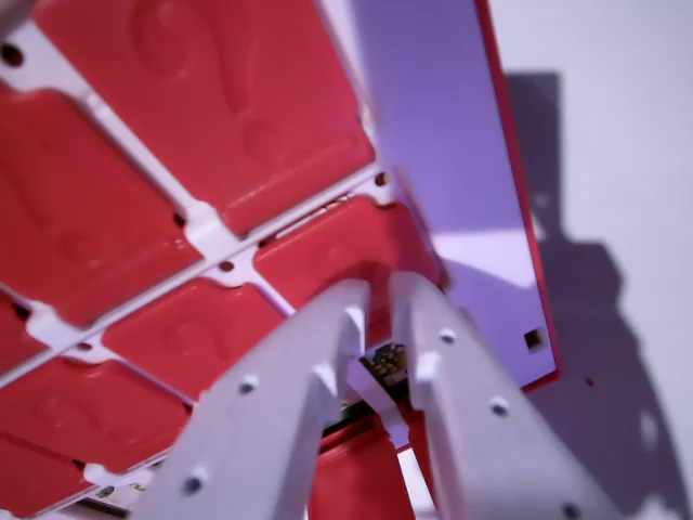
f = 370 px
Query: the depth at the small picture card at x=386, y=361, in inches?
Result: 4.0 inches
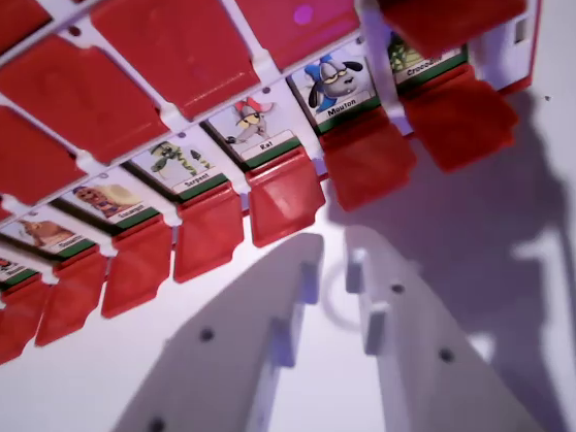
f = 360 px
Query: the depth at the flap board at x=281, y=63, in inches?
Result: 3.9 inches
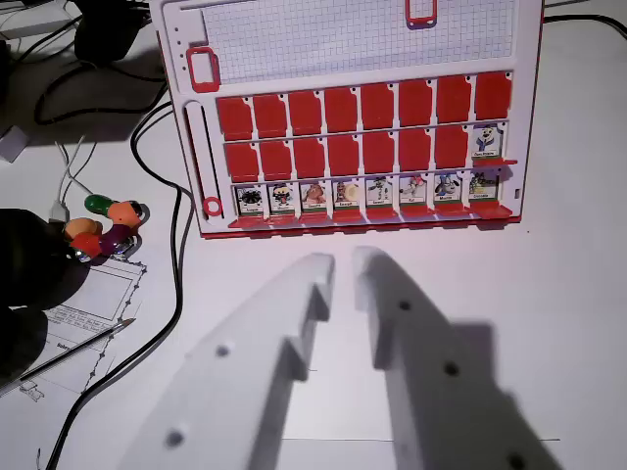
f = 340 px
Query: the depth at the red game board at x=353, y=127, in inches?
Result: 11.6 inches
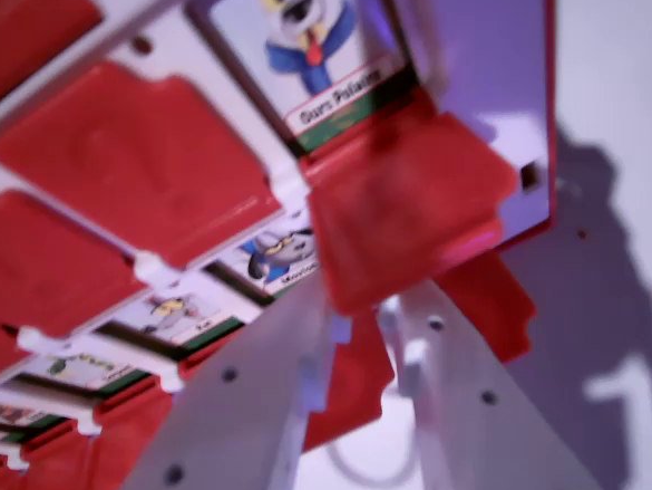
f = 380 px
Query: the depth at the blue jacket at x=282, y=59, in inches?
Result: 2.4 inches
